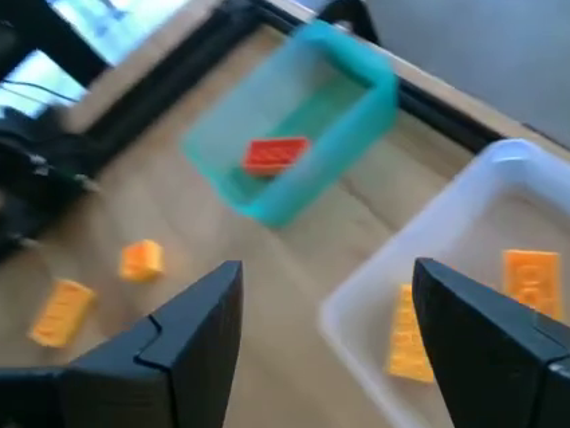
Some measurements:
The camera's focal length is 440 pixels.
Sideways distance, fingertips to the orange block @ <531, 267>?
[A] left 0.149 m
[B] right 0.149 m
B
Which way to the yellow block @ <141, 267> from the tool tip, left or right?
[A] right
[B] left
B
The yellow-orange block @ <66, 307> right of the gripper?
[A] Yes
[B] No
B
If the gripper moves 0.1 m in the direction it points, is it still short of the yellow block @ <141, 267>, or not?
[A] Yes
[B] No
A
Determine if the end effector, advanced 0.4 m along its pointing direction, would still be short of the yellow-orange block @ <66, 307>.
[A] Yes
[B] No
B
Gripper-frame vertical error to the yellow-orange block @ <66, 307>?
[A] up 0.208 m
[B] down 0.208 m
B
tcp to the orange block @ <531, 267> along the approach axis, how far
[A] 0.160 m
[B] 0.469 m
[C] 0.274 m
[D] 0.094 m
A
